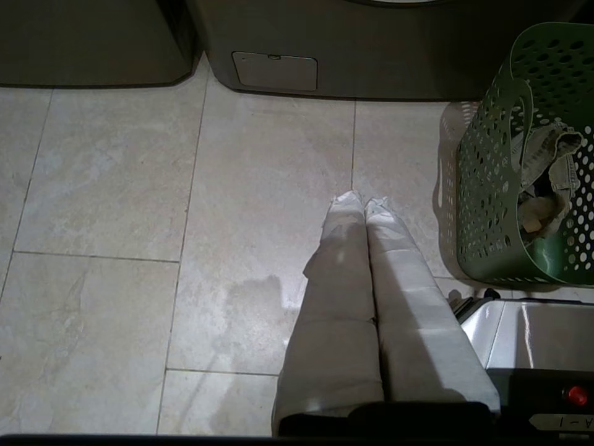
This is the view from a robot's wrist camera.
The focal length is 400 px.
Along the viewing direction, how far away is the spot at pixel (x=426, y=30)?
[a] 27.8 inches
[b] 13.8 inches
[a] 27.8 inches
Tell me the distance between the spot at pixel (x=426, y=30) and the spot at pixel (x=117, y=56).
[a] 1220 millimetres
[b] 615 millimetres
[b] 615 millimetres
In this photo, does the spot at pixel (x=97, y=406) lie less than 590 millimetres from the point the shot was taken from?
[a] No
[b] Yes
[a] No
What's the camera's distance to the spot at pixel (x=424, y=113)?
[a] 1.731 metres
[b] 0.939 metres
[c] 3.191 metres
[b] 0.939 metres
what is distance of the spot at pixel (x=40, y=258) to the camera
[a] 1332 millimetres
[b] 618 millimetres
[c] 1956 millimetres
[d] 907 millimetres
[d] 907 millimetres
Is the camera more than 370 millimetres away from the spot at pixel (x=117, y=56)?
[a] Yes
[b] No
[a] Yes
